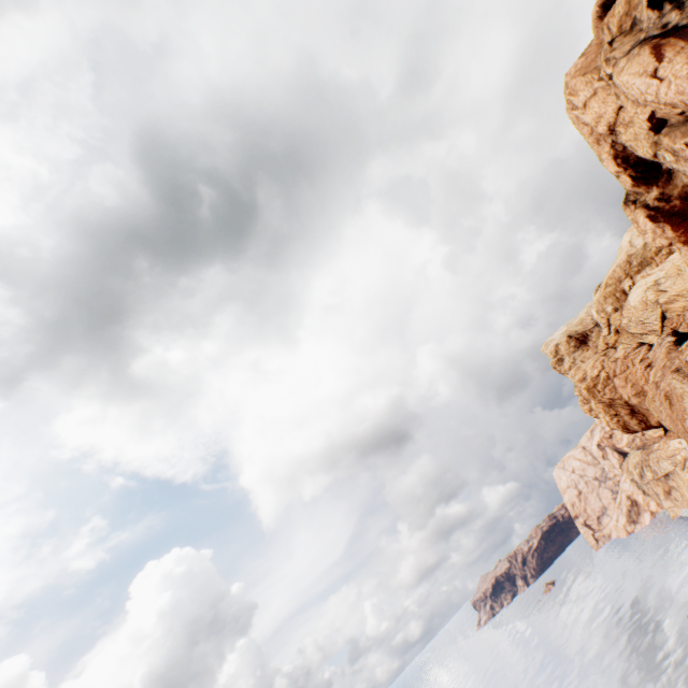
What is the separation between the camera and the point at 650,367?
49156 millimetres

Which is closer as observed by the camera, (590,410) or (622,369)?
(622,369)

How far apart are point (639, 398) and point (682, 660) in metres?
38.4

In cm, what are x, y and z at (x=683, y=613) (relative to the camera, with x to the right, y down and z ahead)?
(5768, 4579, 5850)

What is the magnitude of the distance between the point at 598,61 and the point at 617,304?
57353 millimetres

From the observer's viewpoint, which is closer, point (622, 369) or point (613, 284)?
point (622, 369)

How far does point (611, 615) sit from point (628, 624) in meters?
11.2

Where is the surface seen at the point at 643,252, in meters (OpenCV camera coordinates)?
(47.49, -14.58, 54.56)

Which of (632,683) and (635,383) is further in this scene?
(632,683)

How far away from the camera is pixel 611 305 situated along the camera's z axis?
6028 cm

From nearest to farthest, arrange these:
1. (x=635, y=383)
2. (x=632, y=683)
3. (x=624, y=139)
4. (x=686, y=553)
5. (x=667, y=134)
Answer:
1. (x=667, y=134)
2. (x=624, y=139)
3. (x=635, y=383)
4. (x=632, y=683)
5. (x=686, y=553)

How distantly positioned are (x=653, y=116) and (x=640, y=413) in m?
57.9

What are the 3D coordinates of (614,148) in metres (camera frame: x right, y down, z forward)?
(13.19, -9.52, 16.78)

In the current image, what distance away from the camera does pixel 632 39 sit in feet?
42.8

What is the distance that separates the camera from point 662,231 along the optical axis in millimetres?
16766

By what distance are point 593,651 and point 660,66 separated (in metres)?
106

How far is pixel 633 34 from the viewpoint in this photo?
43.4 feet

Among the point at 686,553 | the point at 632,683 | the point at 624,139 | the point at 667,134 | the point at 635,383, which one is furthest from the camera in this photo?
the point at 686,553

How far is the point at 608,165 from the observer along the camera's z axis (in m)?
17.3

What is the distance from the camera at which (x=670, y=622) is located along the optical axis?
5928cm

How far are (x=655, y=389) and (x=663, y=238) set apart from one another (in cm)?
1210

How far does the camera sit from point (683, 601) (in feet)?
200

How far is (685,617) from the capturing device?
57156mm
